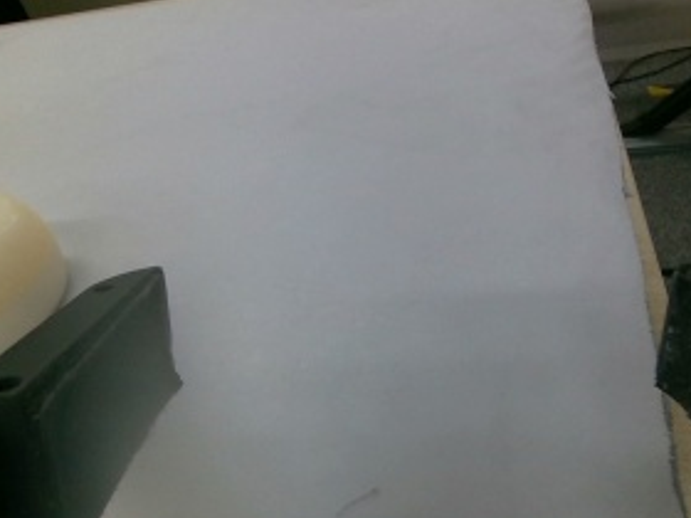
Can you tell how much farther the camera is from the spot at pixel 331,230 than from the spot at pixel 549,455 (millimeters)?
71 mm
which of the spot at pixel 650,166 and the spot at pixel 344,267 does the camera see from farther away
The spot at pixel 650,166
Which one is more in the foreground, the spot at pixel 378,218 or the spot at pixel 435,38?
The spot at pixel 378,218
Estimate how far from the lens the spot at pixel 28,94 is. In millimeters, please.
353 mm
